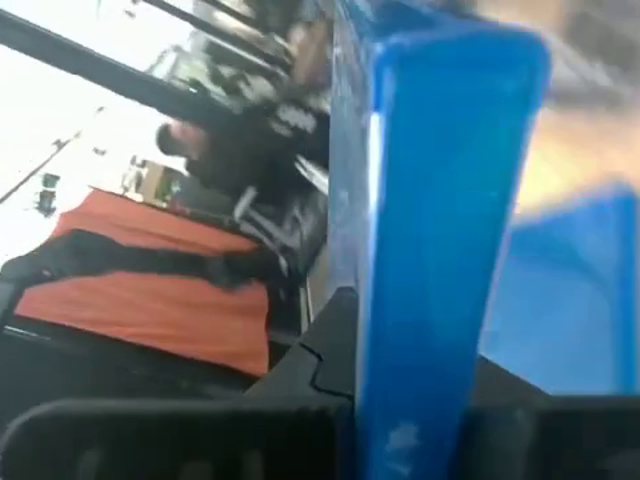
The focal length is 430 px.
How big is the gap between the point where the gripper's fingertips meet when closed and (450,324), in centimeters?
6.0

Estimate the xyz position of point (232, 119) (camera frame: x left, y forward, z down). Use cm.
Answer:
(12.7, 63.0, -17.6)

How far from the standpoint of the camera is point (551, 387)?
0.892ft

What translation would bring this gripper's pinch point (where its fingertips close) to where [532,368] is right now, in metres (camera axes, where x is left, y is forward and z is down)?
(-0.133, 0.182, 0.069)

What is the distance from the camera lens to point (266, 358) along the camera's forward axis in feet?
8.278

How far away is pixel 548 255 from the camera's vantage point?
31.3 cm

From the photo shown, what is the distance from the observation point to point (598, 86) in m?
0.333

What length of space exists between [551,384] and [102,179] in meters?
3.327

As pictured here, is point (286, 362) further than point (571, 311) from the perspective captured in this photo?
No

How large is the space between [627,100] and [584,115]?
3.4 cm

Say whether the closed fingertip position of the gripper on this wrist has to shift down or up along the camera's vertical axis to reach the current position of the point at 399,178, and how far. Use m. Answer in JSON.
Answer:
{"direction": "up", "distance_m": 0.025}

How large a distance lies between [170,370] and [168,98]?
197.3 centimetres

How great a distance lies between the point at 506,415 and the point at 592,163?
0.333 metres

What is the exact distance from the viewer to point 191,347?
2392 mm

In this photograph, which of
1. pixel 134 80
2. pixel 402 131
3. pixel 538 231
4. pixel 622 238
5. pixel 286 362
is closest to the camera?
pixel 402 131

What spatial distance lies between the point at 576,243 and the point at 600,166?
0.206 feet

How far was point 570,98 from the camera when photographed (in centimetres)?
35.7

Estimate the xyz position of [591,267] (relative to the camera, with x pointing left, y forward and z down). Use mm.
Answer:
(-177, 277, 18)

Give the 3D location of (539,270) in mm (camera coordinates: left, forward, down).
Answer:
(-164, 318, 22)

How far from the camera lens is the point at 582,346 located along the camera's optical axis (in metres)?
0.263

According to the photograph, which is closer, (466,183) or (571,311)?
(466,183)

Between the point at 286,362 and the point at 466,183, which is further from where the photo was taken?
the point at 286,362

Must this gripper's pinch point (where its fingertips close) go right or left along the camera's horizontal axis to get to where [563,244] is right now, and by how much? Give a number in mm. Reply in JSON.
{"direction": "right", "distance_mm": 163}

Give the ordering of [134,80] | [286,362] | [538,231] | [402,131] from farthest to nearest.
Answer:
[134,80] > [538,231] > [286,362] > [402,131]

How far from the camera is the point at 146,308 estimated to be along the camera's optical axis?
2.509 meters

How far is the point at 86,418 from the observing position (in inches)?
1.36

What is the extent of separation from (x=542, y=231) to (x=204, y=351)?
2.315m
